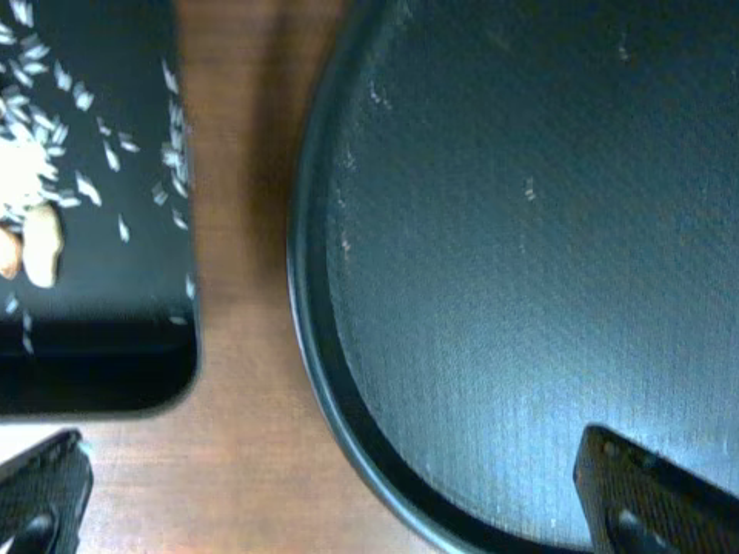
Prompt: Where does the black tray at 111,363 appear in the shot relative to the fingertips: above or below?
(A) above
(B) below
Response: A

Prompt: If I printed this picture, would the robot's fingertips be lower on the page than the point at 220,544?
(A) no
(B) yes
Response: A

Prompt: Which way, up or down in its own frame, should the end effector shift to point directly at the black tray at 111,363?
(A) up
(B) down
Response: B

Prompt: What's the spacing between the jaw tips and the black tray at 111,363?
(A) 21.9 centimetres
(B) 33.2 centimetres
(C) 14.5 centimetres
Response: C

